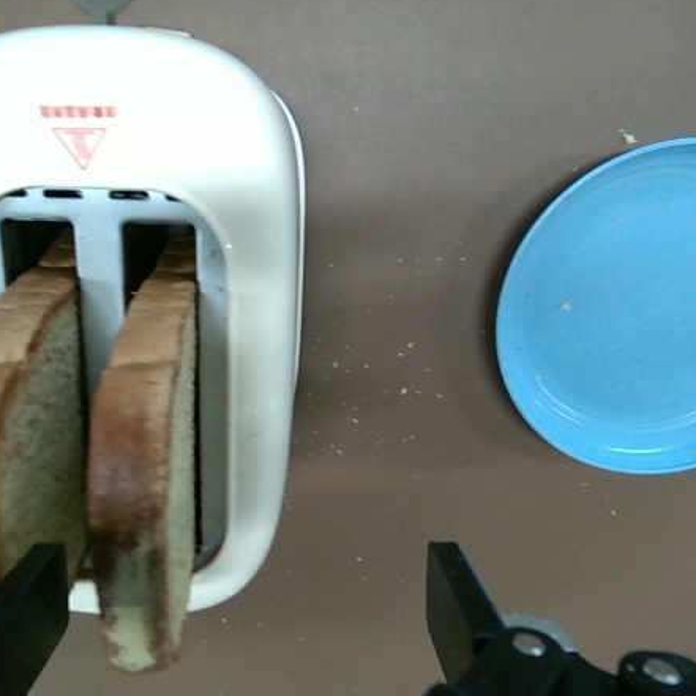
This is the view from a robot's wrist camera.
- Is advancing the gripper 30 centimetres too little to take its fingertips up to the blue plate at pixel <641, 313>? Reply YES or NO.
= NO
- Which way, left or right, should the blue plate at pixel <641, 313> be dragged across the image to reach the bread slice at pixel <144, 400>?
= left
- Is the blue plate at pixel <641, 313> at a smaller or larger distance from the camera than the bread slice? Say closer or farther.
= farther
